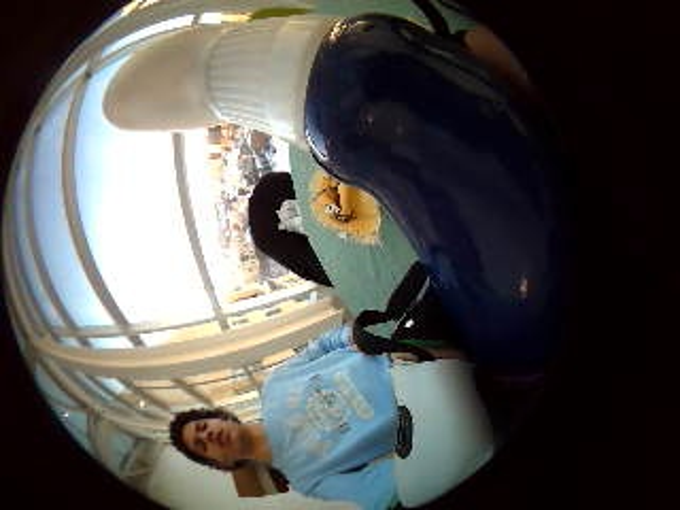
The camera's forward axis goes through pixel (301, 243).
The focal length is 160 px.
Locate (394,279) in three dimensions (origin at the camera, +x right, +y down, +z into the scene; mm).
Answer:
(154, 59, 248)

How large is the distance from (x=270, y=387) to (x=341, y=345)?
284 millimetres

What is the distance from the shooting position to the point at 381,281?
0.28 meters

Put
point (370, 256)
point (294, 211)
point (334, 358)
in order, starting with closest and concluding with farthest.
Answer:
point (370, 256) → point (334, 358) → point (294, 211)

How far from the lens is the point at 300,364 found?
520mm

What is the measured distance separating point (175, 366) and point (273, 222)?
1.46 m

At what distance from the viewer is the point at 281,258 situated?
2.600ft

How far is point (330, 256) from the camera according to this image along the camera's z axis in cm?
41.3

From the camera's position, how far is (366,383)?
296 mm

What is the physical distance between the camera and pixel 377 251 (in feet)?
0.90

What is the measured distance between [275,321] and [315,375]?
1.19 m

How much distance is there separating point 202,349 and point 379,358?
1.52 meters

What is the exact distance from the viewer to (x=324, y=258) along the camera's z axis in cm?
44.3

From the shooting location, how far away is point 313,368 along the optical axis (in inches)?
17.35

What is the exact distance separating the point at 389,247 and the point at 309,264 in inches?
21.65

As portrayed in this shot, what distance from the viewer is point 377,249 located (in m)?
0.27

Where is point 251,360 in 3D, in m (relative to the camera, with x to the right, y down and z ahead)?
(-0.442, 1.038, 1.231)

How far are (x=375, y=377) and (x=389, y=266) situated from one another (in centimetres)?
28.5

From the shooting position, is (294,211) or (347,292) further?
(294,211)

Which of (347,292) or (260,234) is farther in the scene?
(260,234)

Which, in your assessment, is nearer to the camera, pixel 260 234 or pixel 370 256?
pixel 370 256

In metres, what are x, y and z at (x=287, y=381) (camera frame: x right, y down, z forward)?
(-0.045, 0.451, 0.435)

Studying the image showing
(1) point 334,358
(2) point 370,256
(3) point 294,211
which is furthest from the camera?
(3) point 294,211
